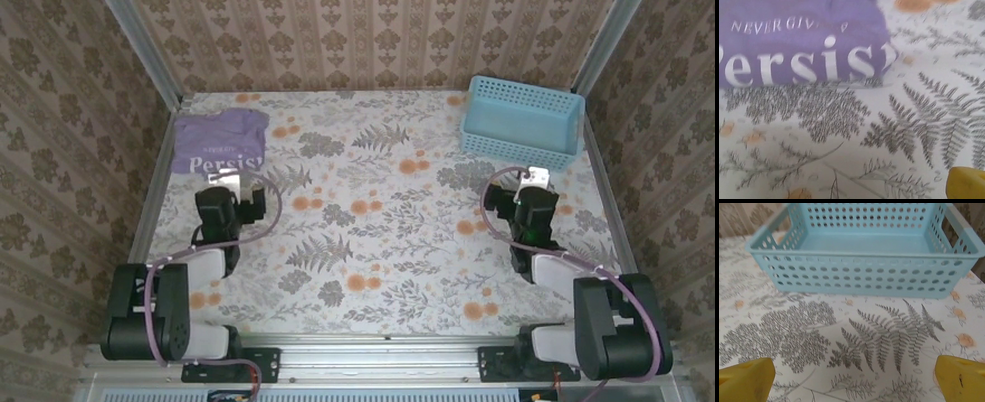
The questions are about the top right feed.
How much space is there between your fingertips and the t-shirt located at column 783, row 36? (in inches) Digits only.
6.2
